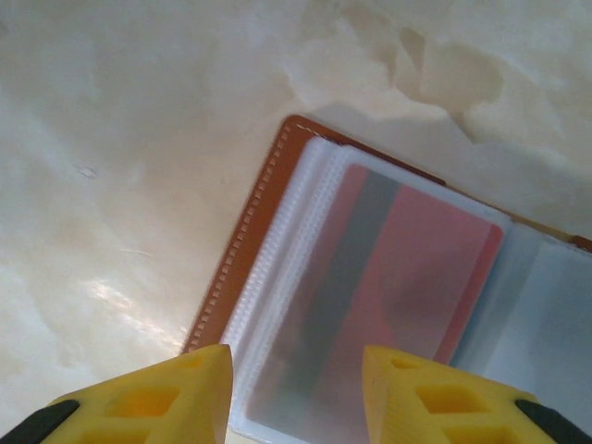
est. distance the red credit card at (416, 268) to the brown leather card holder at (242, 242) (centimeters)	6
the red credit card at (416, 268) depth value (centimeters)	11
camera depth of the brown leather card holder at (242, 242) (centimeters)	13
